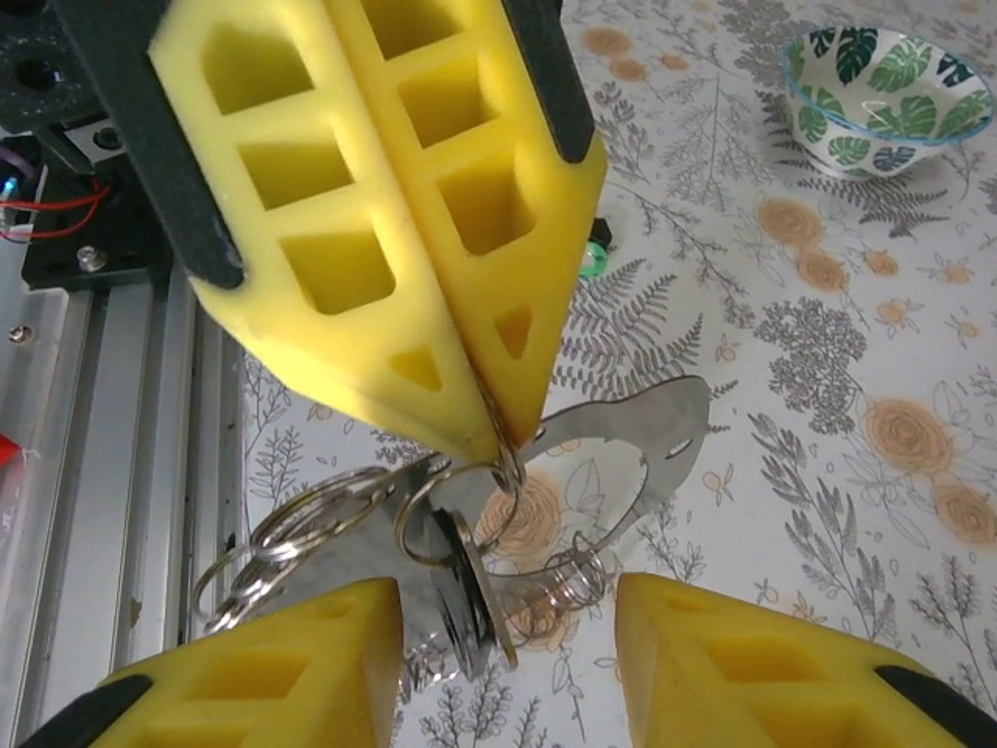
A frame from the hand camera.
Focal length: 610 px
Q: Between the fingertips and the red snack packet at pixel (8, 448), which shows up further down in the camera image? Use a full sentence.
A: The fingertips are further down in the camera image.
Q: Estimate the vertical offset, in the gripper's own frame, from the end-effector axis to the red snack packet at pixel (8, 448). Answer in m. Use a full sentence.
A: In the gripper frame, the vertical correction needed to align with the red snack packet at pixel (8, 448) is 0.065m down.
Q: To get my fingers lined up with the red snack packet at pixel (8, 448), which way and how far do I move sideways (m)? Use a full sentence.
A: The side offset from the fingertips to the red snack packet at pixel (8, 448) works out to 0.209m left.
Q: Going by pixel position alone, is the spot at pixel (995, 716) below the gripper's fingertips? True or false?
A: True.
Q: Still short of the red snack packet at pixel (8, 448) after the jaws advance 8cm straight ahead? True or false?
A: True.
